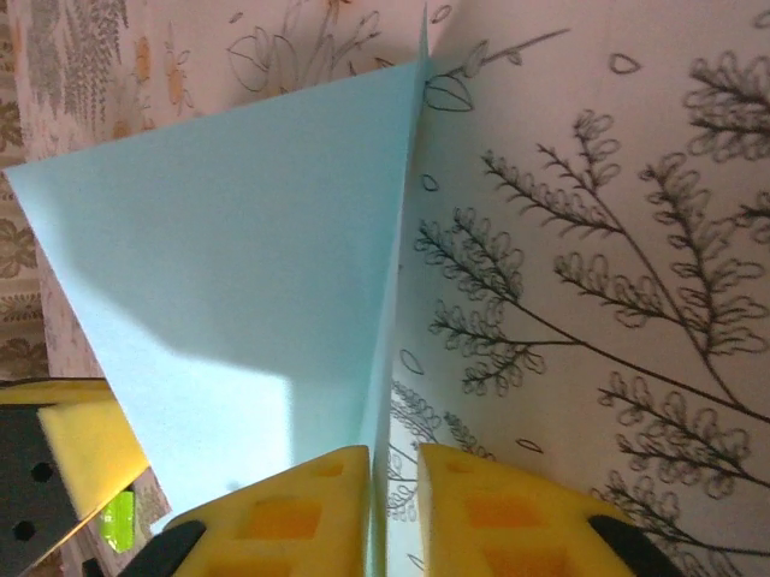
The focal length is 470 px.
Looking at the image, is the paper plane at (x=241, y=265) situated on the gripper's left or right? Answer in JSON.
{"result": "left"}
Give the along-axis distance from the fingertip plane to the paper plane at (x=241, y=265). Measure in mm. Answer in JSON.
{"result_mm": 17}
